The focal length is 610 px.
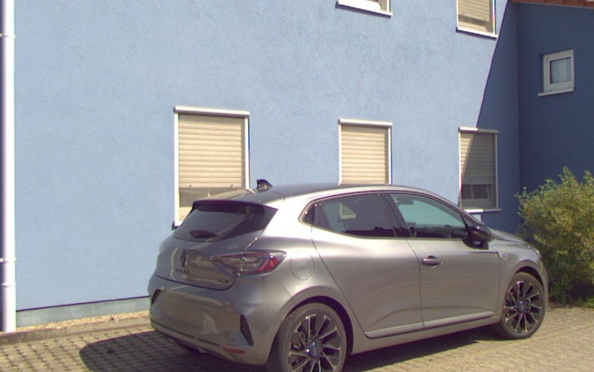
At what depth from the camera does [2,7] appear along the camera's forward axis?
19.1ft

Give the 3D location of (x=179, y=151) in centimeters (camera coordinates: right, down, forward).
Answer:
(-132, -37, 691)

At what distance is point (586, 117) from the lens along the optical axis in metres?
9.52

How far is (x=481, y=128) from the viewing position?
980 cm

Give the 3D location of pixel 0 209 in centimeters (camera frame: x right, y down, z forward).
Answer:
(-282, 22, 582)

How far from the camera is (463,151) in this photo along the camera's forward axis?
9.60 meters

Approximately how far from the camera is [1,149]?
19.1 ft

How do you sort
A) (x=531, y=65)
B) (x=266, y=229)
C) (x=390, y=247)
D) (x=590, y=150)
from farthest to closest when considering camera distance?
1. (x=531, y=65)
2. (x=590, y=150)
3. (x=390, y=247)
4. (x=266, y=229)

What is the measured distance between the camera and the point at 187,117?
274 inches

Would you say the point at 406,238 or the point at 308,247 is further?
the point at 406,238

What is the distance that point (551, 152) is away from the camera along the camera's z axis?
32.6ft

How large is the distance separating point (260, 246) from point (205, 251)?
473 mm

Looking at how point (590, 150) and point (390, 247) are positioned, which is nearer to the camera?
point (390, 247)

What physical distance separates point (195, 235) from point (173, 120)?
102 inches

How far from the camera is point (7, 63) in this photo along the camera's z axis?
5.76 m

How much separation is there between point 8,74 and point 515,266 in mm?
5042

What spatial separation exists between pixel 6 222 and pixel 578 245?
6.53 meters

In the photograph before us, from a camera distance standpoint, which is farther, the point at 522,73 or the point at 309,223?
the point at 522,73

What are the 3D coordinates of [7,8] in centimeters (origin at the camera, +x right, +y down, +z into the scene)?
(-274, -162, 577)

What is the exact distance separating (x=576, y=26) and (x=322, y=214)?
7.16 m

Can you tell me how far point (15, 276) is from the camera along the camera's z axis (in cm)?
581

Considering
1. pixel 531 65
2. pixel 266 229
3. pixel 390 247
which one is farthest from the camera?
pixel 531 65

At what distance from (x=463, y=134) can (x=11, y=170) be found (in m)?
6.59
